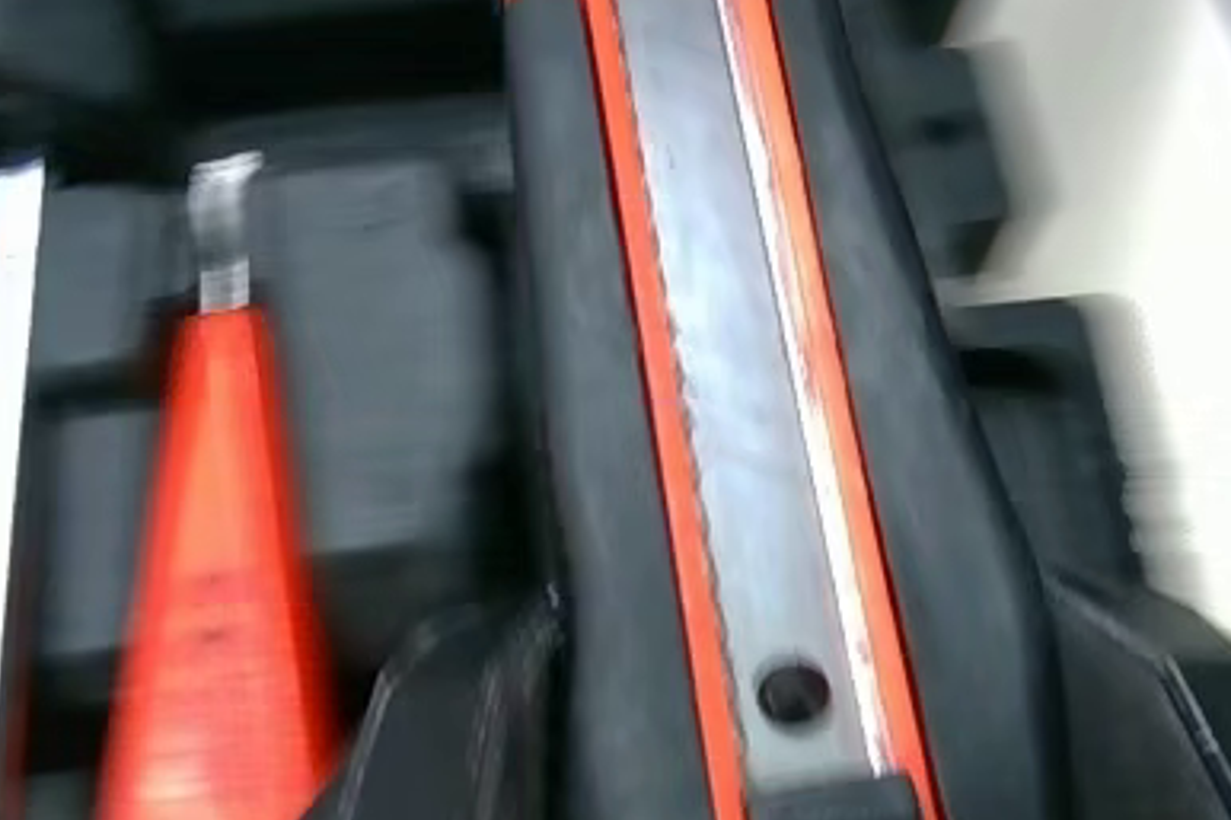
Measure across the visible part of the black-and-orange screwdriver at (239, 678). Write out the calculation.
Physical size ~ 1.5 cm
Opposite edges: (126, 662), (331, 692)
Size in the image = sqrt((331 - 126)**2 + (692 - 662)**2) = 207 px
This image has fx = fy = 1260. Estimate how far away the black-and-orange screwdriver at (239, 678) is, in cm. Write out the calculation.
Distance = focal length * physical size / size in the image = 1260 * 1.5 / 207 = 9.1 cm
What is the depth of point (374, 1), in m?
0.12
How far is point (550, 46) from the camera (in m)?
0.11
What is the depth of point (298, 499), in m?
0.10
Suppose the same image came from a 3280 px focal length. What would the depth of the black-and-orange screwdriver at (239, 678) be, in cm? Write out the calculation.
Distance = focal length * physical size / size in the image = 3280 * 1.5 / 207 = 23.8 cm
